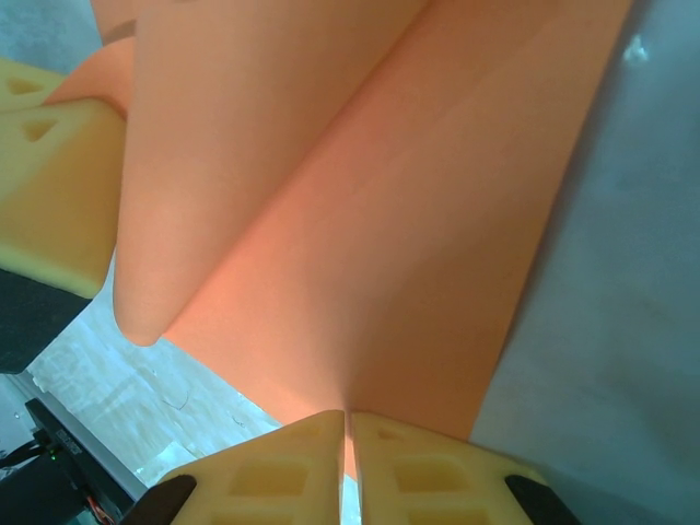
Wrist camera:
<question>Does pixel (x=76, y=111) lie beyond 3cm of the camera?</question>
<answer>Yes.</answer>
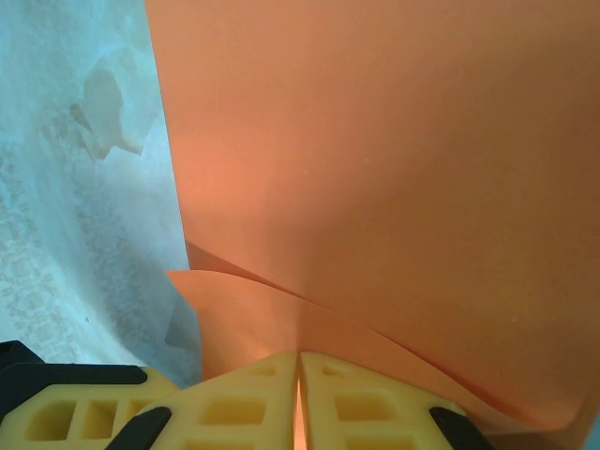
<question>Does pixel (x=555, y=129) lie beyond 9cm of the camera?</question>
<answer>No.</answer>
